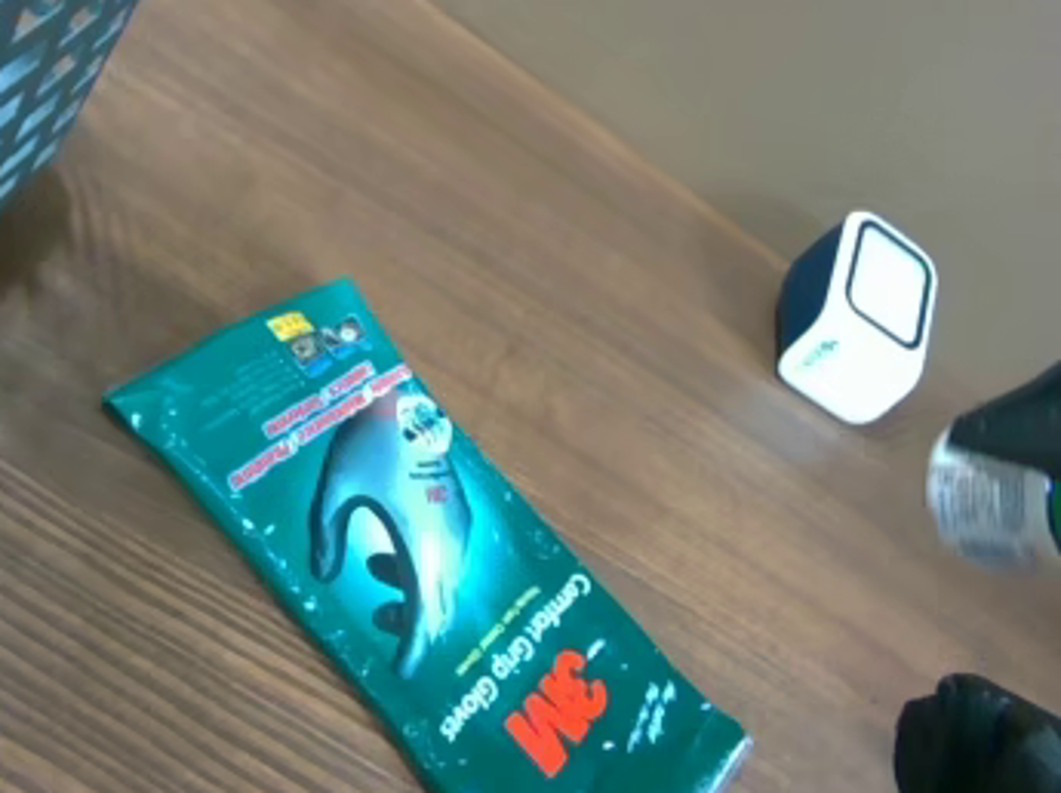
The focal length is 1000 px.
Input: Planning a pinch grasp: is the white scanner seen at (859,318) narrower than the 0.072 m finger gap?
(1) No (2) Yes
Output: 1
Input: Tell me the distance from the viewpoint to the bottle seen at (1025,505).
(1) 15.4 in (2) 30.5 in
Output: 1
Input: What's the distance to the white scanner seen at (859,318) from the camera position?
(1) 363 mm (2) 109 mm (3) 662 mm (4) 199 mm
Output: 3
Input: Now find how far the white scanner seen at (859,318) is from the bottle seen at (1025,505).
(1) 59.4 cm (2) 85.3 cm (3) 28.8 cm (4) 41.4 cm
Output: 3
